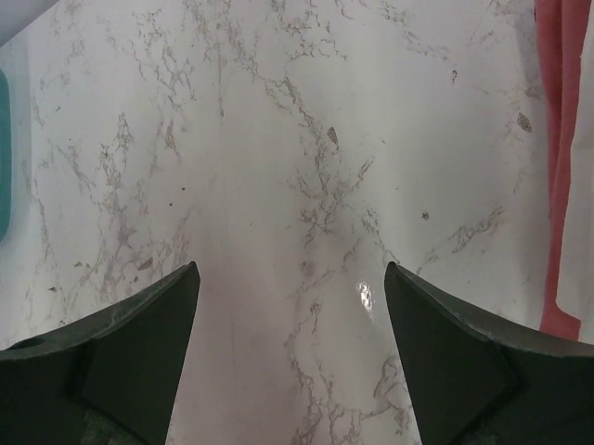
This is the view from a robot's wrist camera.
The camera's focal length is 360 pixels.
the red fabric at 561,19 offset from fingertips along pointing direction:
10.0 cm
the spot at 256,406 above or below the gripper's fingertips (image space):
Below
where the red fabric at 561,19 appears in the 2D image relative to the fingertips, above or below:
Above
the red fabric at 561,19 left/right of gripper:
Right
